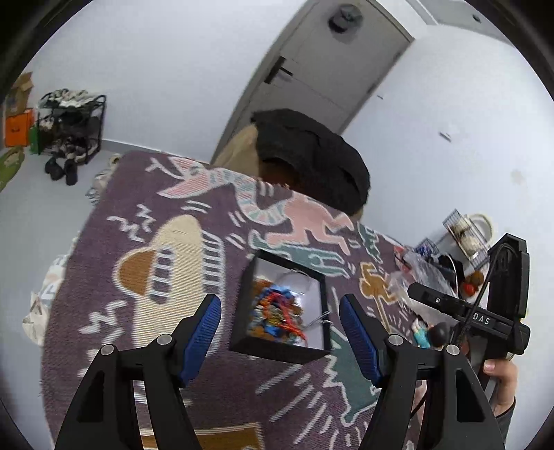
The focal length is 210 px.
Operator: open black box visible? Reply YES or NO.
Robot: YES
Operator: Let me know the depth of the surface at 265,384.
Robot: 8.1 inches
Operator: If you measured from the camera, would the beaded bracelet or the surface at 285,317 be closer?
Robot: This photo doesn't show any beaded bracelet.
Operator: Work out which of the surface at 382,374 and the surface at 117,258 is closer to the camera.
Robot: the surface at 382,374
